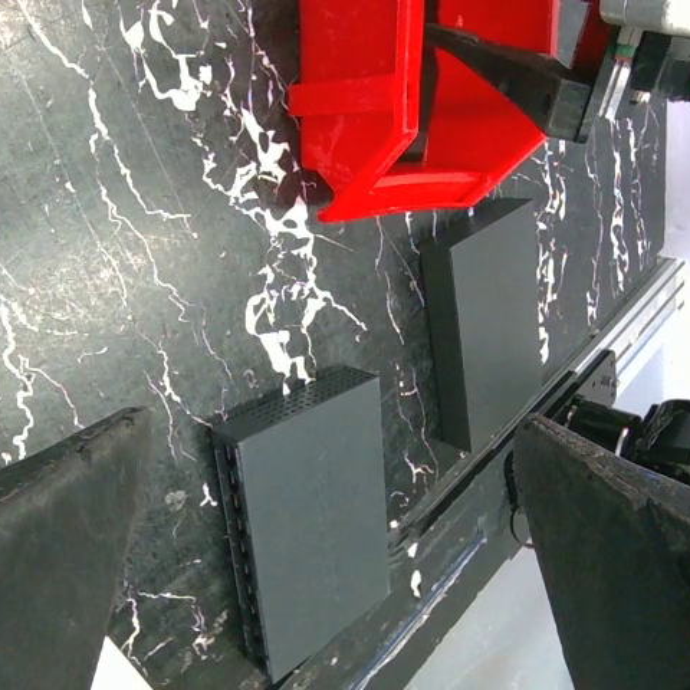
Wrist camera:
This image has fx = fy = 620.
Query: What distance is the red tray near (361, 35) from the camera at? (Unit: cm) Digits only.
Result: 26.1
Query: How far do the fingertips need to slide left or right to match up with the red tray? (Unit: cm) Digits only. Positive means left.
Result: -1.1
